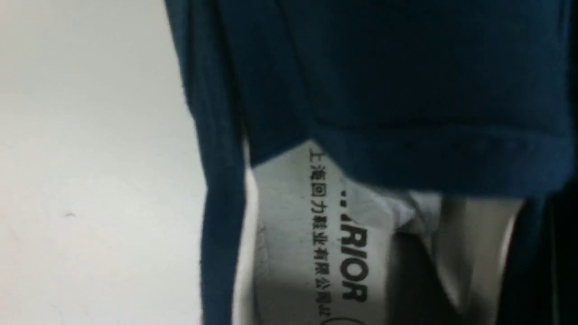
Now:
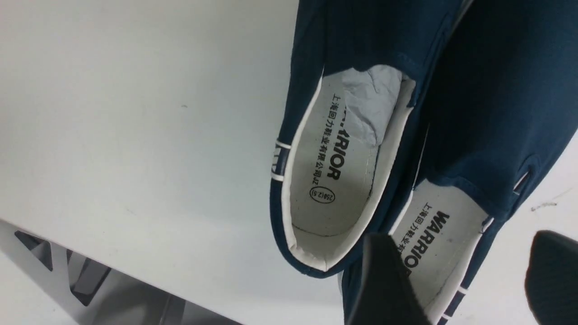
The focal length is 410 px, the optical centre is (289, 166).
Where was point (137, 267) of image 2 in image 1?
out of view
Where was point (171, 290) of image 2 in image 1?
out of view
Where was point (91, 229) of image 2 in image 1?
out of view
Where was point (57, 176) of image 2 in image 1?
out of view
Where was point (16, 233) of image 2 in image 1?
out of view
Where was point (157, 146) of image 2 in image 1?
[45, 289]
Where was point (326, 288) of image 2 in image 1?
out of view
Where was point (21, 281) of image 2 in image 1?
out of view
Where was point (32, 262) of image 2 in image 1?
out of view
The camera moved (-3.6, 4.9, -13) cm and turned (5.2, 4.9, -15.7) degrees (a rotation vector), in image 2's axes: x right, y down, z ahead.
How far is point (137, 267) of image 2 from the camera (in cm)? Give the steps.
In image 1: out of view, so can't triangulate
Depth by eye ≈ 32.0 cm
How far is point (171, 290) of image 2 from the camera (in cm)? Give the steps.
In image 1: out of view, so can't triangulate
Depth by eye ≈ 32.3 cm
